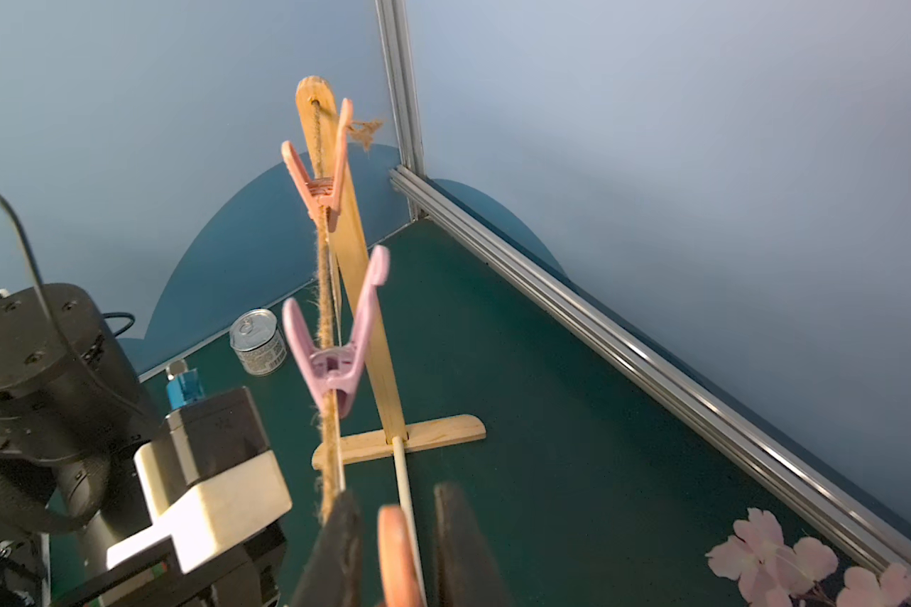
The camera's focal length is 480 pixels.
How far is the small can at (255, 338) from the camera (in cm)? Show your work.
Real size ≈ 9.5 cm
Endpoints: (247, 313), (268, 374)
Apparent size = √((268 - 247)² + (374 - 313)²) = 65 px
Depth = focal length · real size / apparent size = 480 · 9.5 / 65 = 70.2 cm
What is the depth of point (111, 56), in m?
0.584
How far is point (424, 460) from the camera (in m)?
0.596
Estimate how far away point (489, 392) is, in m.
0.644
